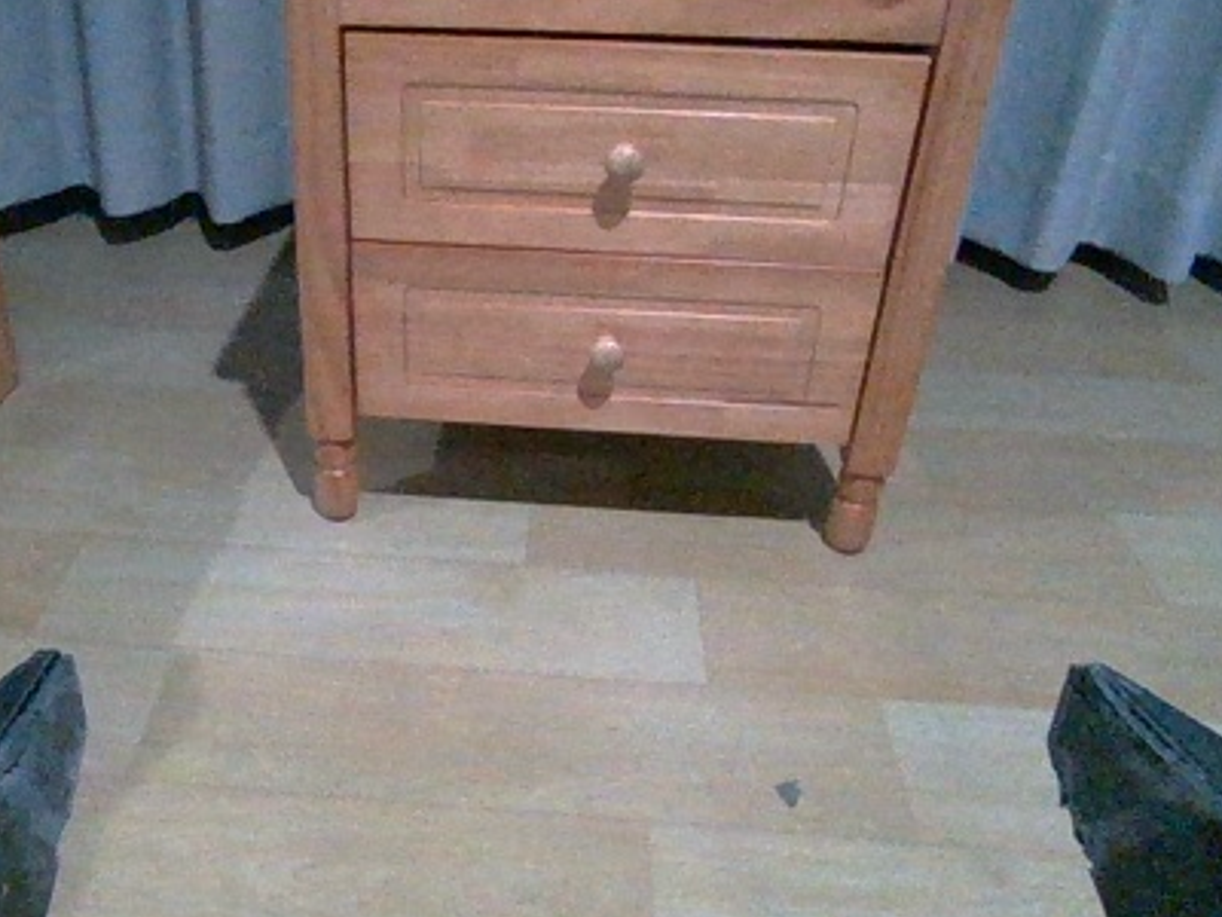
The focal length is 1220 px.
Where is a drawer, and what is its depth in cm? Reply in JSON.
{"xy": [487, 142], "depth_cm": 77.1}
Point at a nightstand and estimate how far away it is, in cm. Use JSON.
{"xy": [643, 93], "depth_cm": 74.8}
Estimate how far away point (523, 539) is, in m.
0.96
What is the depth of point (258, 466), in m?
1.04
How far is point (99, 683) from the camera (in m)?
0.82
